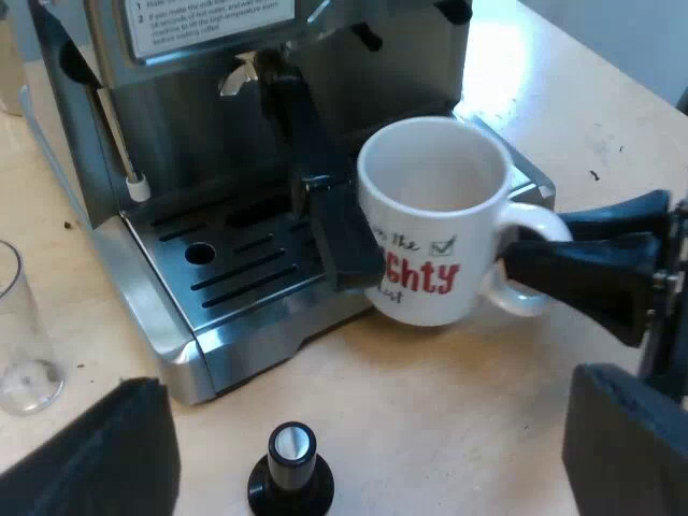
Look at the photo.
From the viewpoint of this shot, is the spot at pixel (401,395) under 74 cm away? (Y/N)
Y

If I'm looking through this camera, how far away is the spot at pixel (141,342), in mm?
roughly 437 mm

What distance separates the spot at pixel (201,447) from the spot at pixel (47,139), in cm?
roughly 24.6 cm

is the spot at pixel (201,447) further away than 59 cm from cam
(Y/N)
N

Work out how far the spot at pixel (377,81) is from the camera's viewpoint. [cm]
roughly 48.6 cm

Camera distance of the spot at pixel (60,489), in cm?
roughly 8.0 cm

